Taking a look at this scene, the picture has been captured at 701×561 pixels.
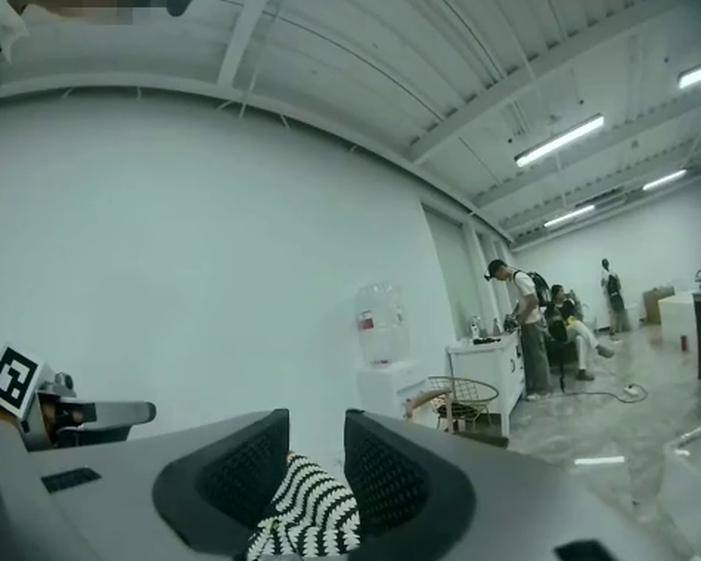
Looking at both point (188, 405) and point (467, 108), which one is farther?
point (467, 108)

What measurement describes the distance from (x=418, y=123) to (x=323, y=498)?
2.66 m

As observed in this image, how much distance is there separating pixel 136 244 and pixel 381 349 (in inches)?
53.04

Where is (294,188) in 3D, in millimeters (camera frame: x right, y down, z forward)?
(-361, -618, 1393)

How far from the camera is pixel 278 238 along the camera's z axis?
121.2cm

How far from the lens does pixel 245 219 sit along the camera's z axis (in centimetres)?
112.2

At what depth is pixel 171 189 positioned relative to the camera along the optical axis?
2.970 feet

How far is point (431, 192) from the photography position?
275.5 cm

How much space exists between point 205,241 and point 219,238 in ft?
0.23

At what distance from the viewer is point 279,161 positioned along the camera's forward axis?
138.4cm

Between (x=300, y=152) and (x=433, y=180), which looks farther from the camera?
(x=433, y=180)

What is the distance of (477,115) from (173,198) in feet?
7.81

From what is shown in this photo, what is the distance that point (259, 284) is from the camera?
1.07 meters

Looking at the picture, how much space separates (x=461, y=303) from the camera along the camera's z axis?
269.0 cm

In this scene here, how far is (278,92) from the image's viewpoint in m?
1.32

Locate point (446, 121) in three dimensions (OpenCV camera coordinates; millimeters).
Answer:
(940, -1507, 1835)

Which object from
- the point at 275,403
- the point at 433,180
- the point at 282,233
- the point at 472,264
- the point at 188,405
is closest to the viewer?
the point at 188,405

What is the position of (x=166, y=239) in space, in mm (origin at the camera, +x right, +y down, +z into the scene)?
(-863, -207, 839)

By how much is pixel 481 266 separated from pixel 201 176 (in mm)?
3608

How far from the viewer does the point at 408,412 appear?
1.01 m

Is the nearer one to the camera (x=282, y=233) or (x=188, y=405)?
(x=188, y=405)

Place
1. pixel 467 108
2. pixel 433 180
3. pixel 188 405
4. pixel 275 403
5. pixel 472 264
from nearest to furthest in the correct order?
pixel 188 405 < pixel 275 403 < pixel 467 108 < pixel 433 180 < pixel 472 264

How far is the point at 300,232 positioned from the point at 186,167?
0.77 metres
